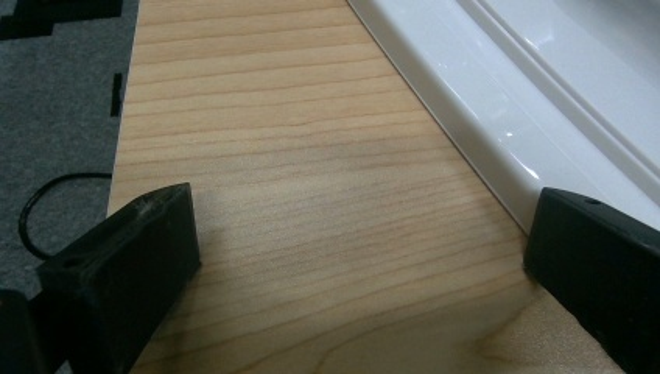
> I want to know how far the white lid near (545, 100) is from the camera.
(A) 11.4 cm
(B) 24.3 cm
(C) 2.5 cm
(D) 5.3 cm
A
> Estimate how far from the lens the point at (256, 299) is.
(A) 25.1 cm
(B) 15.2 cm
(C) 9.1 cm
C
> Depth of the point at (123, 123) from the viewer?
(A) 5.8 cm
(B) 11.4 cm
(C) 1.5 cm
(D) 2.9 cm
B
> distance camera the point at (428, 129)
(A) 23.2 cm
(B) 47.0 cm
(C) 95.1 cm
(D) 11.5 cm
D
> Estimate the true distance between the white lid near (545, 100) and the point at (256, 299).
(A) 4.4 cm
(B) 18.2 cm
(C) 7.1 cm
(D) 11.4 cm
D
